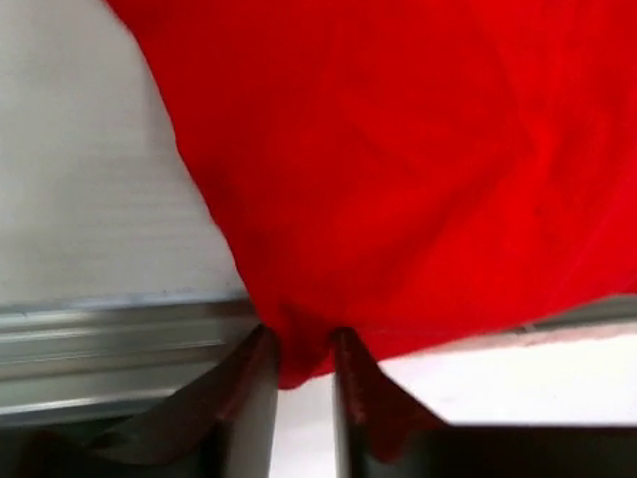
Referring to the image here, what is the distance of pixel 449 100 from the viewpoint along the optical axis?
13.4cm

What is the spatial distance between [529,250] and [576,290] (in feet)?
0.11

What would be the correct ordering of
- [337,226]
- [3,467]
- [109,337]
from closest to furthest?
[3,467], [337,226], [109,337]

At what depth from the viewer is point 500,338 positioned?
0.20 meters

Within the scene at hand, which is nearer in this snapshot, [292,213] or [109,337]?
[292,213]

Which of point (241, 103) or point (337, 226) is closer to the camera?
point (241, 103)

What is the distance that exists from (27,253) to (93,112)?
0.04m

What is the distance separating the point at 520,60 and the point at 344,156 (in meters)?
0.05

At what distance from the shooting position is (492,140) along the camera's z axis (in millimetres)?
142

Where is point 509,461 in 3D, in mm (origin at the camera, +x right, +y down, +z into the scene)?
(14, 17, 40)

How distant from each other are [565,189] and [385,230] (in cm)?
5.4

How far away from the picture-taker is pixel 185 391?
0.314 ft

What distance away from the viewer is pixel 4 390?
16.1 centimetres

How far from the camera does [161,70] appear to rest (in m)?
0.11

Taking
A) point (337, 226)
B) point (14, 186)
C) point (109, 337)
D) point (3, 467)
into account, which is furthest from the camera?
point (109, 337)

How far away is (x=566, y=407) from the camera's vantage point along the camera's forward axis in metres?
0.25

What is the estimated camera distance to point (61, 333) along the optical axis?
160 millimetres

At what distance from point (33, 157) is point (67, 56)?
23mm

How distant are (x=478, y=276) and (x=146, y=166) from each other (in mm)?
96

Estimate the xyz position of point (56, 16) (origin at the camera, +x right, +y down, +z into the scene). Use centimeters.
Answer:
(-4.5, -3.8, 9.8)

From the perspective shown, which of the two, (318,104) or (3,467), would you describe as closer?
(3,467)

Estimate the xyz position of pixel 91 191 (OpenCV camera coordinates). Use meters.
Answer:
(-0.049, -0.010, 0.121)

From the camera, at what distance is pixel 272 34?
11.1 cm
